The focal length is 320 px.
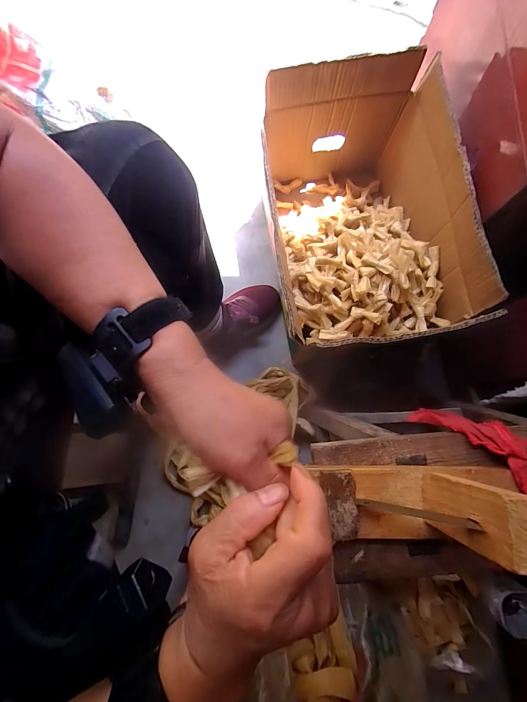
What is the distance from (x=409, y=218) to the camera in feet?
2.118

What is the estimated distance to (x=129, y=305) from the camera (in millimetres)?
207

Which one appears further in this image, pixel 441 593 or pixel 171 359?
pixel 441 593

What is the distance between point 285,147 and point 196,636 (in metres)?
0.754

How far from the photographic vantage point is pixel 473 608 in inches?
19.95

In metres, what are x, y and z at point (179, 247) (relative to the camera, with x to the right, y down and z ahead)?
(-0.093, -0.114, 0.349)

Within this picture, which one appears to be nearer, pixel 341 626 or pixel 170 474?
pixel 341 626

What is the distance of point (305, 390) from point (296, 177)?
49.2 centimetres

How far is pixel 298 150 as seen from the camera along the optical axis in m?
0.669

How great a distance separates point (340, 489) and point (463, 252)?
43.0cm

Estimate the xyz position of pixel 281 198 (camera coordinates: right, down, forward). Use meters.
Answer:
(0.044, -0.363, 0.756)

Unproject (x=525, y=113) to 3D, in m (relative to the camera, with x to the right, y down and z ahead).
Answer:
(0.340, -0.309, 0.412)

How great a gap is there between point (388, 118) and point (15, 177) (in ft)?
2.252

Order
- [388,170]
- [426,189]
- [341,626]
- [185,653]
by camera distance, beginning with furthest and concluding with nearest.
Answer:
[388,170], [426,189], [341,626], [185,653]

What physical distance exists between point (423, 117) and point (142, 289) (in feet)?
2.055

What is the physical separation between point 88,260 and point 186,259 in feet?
0.555

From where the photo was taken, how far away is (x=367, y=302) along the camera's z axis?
1.734ft

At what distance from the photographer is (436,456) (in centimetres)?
31.4

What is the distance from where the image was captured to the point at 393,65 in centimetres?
52.2

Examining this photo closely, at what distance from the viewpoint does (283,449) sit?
207 mm

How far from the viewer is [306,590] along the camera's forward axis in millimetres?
159

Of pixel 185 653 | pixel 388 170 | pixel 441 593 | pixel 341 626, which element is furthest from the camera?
pixel 388 170

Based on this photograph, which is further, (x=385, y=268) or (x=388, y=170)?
(x=388, y=170)
